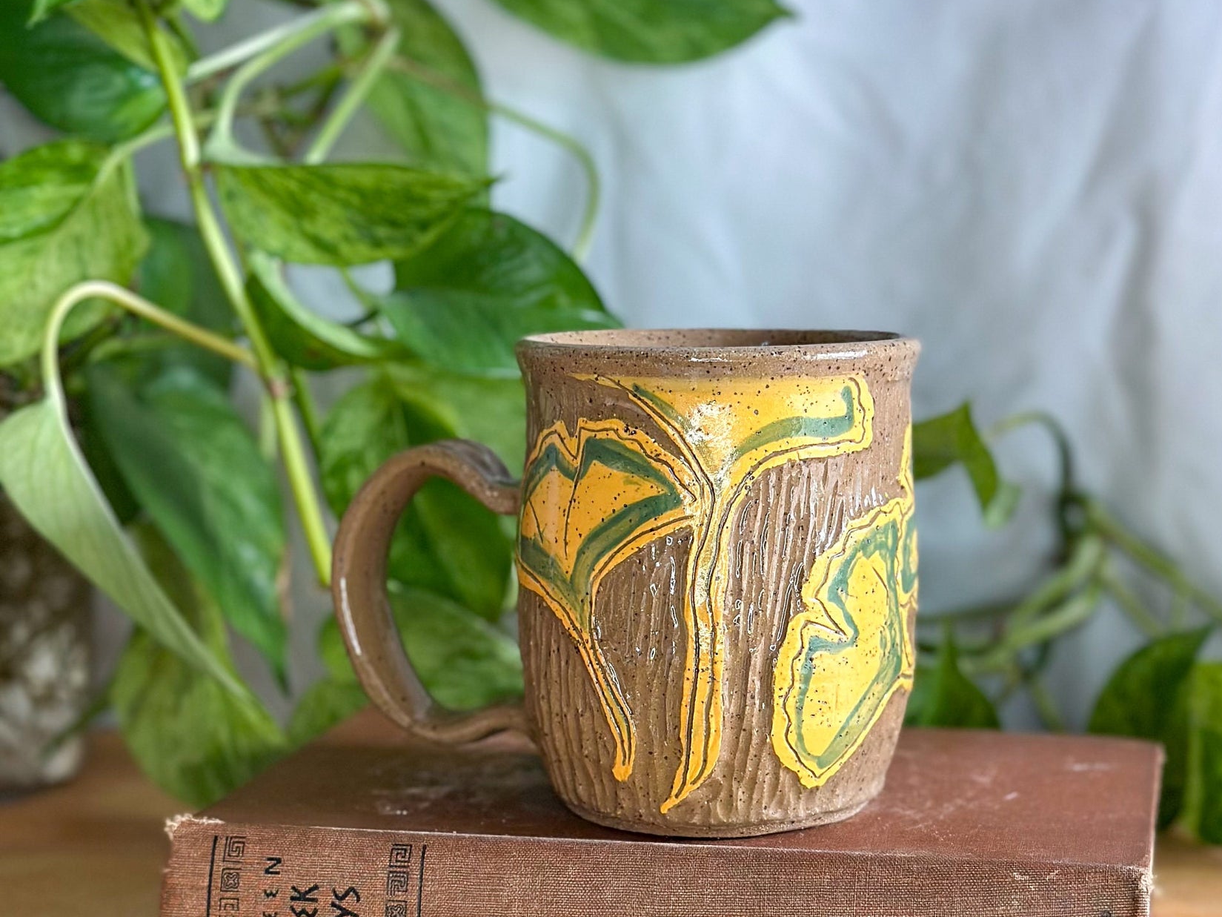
Operator: Can you measure the spot at <732, 565> to the ceramic mug @ <681, 574> (meters)? A rough figure will do.
Robot: About 0.01 m, straight-line.
Operator: Check which of the spot at <366, 565> and the spot at <957, 185> is farther from the camera.
Robot: The spot at <957, 185> lies farther out.
Operator: Not the pixel distance, the real one: how far is the spot at <635, 94> from the spot at <957, 185> (meters)? A rough figure will do.
Robot: Roughly 0.10 m.
Operator: How big is the depth gap between the spot at <635, 94> and the spot at <732, 565> (meters)? A rough figure will do.
Robot: Around 0.23 m, I think.
Operator: Can you tell how far the ceramic mug @ <681, 574> is from the camera (meters)? A rough figure will do.
Robot: I'd say 0.58 m.
